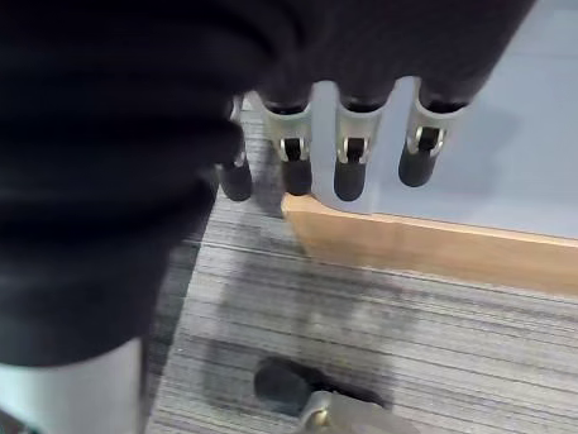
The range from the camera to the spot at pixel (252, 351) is 0.551 meters.
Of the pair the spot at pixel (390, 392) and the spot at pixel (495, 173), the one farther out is the spot at pixel (390, 392).
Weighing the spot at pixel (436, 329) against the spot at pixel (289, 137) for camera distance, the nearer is the spot at pixel (289, 137).
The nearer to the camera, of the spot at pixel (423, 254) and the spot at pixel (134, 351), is the spot at pixel (134, 351).
